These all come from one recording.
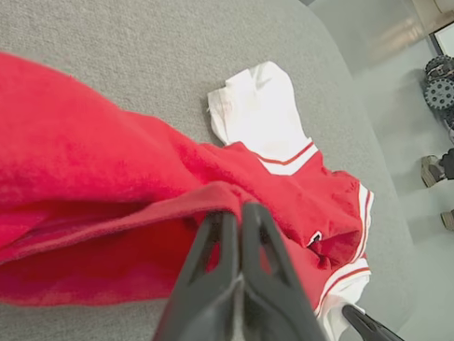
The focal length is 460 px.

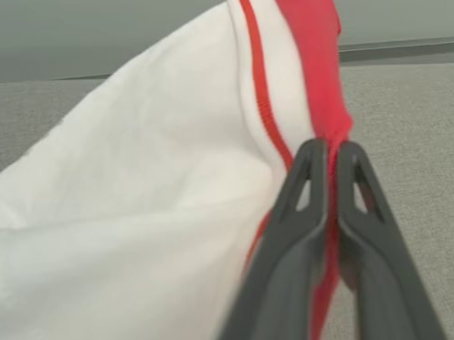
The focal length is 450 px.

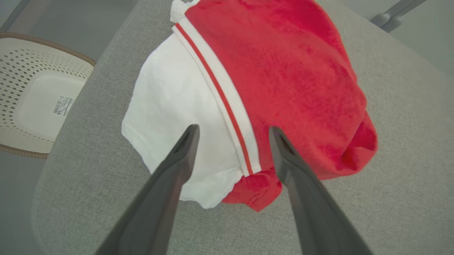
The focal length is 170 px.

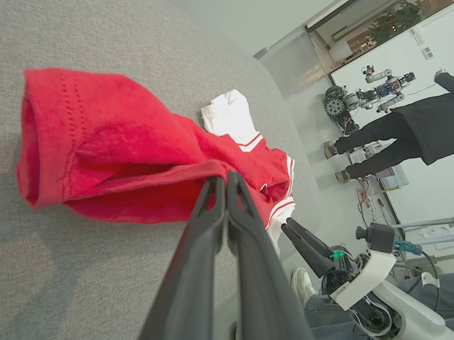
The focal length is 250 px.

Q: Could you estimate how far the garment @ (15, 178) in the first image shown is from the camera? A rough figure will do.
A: About 119 mm.
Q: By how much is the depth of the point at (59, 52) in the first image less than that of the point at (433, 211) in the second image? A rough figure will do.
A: 87 mm.
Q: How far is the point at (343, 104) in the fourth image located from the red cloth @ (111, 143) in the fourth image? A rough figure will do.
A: About 2977 mm.
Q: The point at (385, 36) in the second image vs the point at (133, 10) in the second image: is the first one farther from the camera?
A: Yes.
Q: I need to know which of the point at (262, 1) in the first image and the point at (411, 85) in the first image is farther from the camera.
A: The point at (411, 85) in the first image.
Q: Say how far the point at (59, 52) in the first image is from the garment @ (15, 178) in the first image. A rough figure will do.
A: About 154 mm.
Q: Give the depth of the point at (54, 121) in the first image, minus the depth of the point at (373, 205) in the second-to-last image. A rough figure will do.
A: -71 mm.
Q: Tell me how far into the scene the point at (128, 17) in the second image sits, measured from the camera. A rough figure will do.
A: About 606 mm.
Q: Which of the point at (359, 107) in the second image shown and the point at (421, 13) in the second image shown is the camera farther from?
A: The point at (421, 13) in the second image shown.
